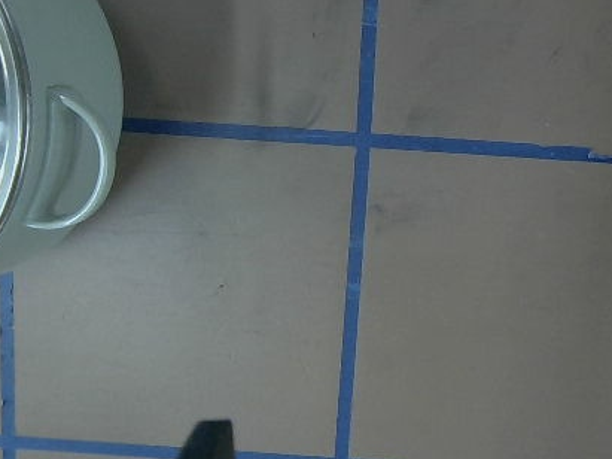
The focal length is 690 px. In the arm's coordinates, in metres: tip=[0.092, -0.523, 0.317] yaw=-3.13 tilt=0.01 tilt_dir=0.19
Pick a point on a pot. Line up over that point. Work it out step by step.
Pot: at (49, 87)
Where the gripper would land: (413, 217)
Error right in the picture ≈ -0.194 m
Error up in the picture ≈ 0.088 m
Picture right, in the arm's axes = (cos(yaw), sin(yaw)) = (cos(-3.13), sin(-3.13)) = (-1.000, -0.012)
Picture up, in the arm's axes = (-sin(yaw), cos(yaw)) = (0.012, -1.000)
Move = error right × picture right + error up × picture up = -0.194 × (-1.000, -0.012) + 0.088 × (0.012, -1.000) = (0.195, -0.086) m
Goal = tip + move = (0.092, -0.523) + (0.195, -0.086) = (0.287, -0.609) m
Distance to move = √(0.195² + (-0.086)²) = 0.213 m
Lined up already (within 0.02 m)? 0.213 ≥ 0.02, so no
